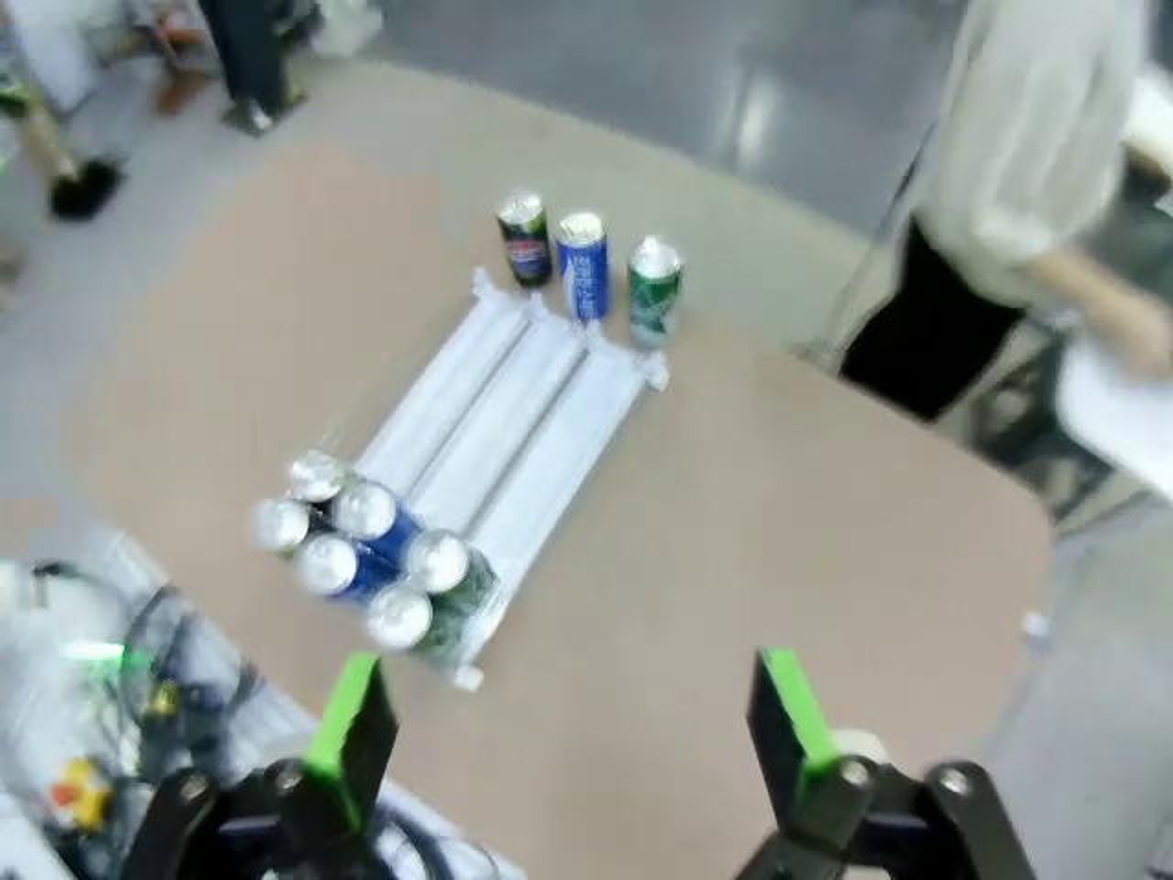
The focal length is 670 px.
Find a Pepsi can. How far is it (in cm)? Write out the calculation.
Pixel: (369, 512)
Edges: (361, 543), (393, 496)
Span in pixels = √((393 - 361)² + (543 - 496)²) = 57 px
Real span ≈ 4.6 cm
Depth = focal length × real span / span in pixels = 670 × 4.6 / 57 = 54.1 cm
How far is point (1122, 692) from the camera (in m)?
1.309
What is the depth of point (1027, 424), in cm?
123.8
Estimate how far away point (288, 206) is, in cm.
84.6
